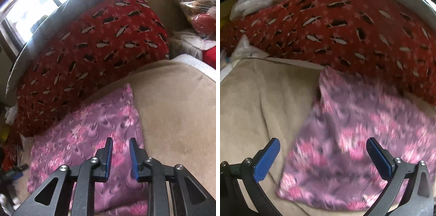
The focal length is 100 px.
Question: Depth ordering question: the spot at pixel (167, 160) in front of the spot at pixel (109, 28) relative to the camera? True or false?
Answer: True

Question: Estimate how far from the lens the spot at pixel (195, 147) is. No need to be exact. Answer in a sentence.
Answer: That's 4 in.

Question: Which would the camera see as farther away: the spot at pixel (199, 118) or the spot at pixel (86, 100)? Answer in a sentence.
Answer: The farther one is the spot at pixel (86, 100).

